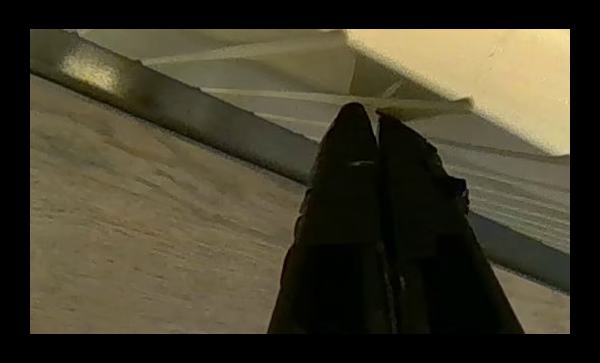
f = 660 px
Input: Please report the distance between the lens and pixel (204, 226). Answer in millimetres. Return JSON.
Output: {"estimate_mm": 518}
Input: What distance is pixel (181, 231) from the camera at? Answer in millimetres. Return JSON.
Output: {"estimate_mm": 512}
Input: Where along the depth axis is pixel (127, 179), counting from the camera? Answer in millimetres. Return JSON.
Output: {"estimate_mm": 491}
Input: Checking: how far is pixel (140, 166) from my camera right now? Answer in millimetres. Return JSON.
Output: {"estimate_mm": 494}
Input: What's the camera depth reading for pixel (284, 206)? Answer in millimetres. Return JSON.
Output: {"estimate_mm": 541}
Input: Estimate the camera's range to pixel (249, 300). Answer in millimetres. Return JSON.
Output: {"estimate_mm": 540}
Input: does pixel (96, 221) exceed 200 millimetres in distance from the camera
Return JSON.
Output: {"estimate": true}
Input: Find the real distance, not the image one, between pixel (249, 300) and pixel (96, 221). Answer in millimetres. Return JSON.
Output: {"estimate_mm": 138}
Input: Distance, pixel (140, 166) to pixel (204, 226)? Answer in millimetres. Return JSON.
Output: {"estimate_mm": 68}
